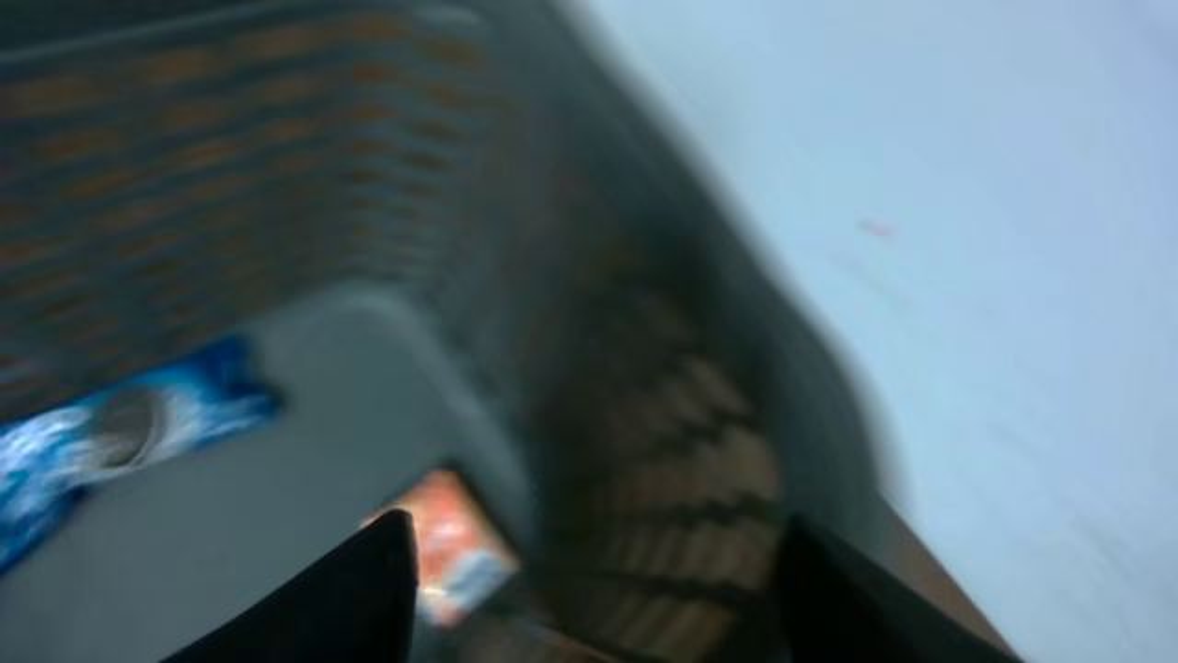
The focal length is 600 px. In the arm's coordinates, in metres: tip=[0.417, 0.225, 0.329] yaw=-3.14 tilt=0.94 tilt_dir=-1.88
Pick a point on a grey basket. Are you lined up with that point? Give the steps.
Grey basket: at (361, 181)
Going straight down, the gripper lands at: (388, 580)
Offset right in the picture ≈ -0.052 m
Offset up in the picture ≈ 0.181 m
Picture right, in the arm's axes = (cos(yaw), sin(yaw)) = (cos(-3.14), sin(-3.14)) = (-1.000, -0.002)
Picture up, in the arm's axes = (-sin(yaw), cos(yaw)) = (0.002, -1.000)
Move = offset right · picture right + offset up · picture up = -0.052 · (-1.000, -0.002) + 0.181 · (0.002, -1.000) = (0.052, -0.181) m
Goal = tip + move = (0.417, 0.225) + (0.052, -0.181) = (0.469, 0.044) m
Length of the move = √(0.052² + (-0.181)²) = 0.188 m
Lined up (within 0.02 m)? 0.188 ≥ 0.02, so no
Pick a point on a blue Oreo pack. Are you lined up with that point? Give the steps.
Blue Oreo pack: at (194, 402)
Going straight down, the gripper lands at: (388, 580)
Offset right in the picture ≈ -0.118 m
Offset up in the picture ≈ 0.087 m
Picture right, in the arm's axes = (cos(yaw), sin(yaw)) = (cos(-3.14), sin(-3.14)) = (-1.000, -0.002)
Picture up, in the arm's axes = (-sin(yaw), cos(yaw)) = (0.002, -1.000)
Move = offset right · picture right + offset up · picture up = -0.118 · (-1.000, -0.002) + 0.087 · (0.002, -1.000) = (0.118, -0.087) m
Goal = tip + move = (0.417, 0.225) + (0.118, -0.087) = (0.535, 0.138) m
Length of the move = √(0.118² + (-0.087)²) = 0.147 m
Lined up (within 0.02 m)? 0.147 ≥ 0.02, so no
